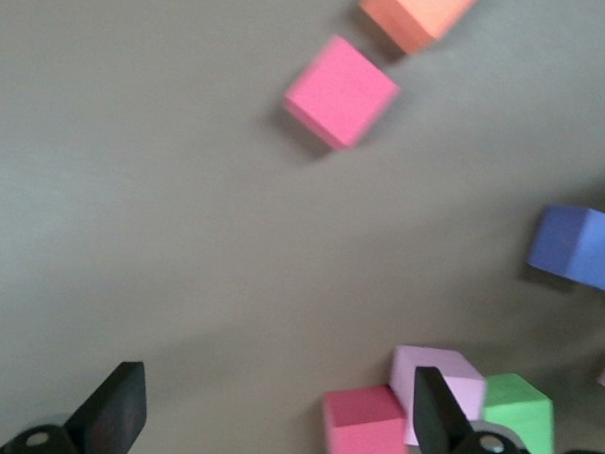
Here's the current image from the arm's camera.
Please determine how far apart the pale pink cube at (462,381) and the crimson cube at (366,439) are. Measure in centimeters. 9.3 cm
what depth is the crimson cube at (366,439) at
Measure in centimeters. 37.8 cm
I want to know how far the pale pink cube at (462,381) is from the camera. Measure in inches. 14.9 in
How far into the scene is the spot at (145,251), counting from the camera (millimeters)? 404 mm
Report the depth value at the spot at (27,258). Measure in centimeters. 39.7 cm
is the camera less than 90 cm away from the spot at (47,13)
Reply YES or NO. YES
